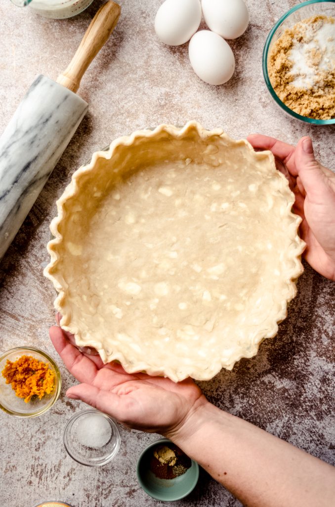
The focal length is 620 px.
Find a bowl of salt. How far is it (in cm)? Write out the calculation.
Position in the image: (91, 438)
Edge pixels: (70, 418), (112, 459)
Span in pixels = sqrt((112 - 70)^2 + (459 - 418)^2) = 59 px
Physical span: about 6.1 cm
Depth = focal length * physical span / span in pixels = 620 * 6.1 / 59 = 64.1 cm
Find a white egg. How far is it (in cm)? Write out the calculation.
Position in the image: (211, 57)
Edge pixels: (197, 32), (225, 82)
Span in pixels = sqrt((225 - 197)^2 + (82 - 32)^2) = 57 px
Physical span: about 5.6 cm
Depth = focal length * physical span / span in pixels = 620 * 5.6 / 57 = 60.9 cm
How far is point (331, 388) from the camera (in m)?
0.646
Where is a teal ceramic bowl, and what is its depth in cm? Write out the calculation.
Position in the image: (162, 484)
Edge pixels: (137, 464), (191, 490)
Span in pixels = sqrt((191 - 137)^2 + (490 - 464)^2) = 60 px
Physical span: about 6.1 cm
Depth = focal length * physical span / span in pixels = 620 * 6.1 / 60 = 63.0 cm
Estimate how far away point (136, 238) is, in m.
0.598
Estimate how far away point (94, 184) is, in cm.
57.8
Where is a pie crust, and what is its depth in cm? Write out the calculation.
Position in the image: (176, 251)
Edge pixels: (75, 336), (273, 166)
Span in pixels = sqrt((273 - 75)^2 + (336 - 166)^2) = 261 px
Physical span: about 25.0 cm
Depth = focal length * physical span / span in pixels = 620 * 25.0 / 261 = 59.4 cm
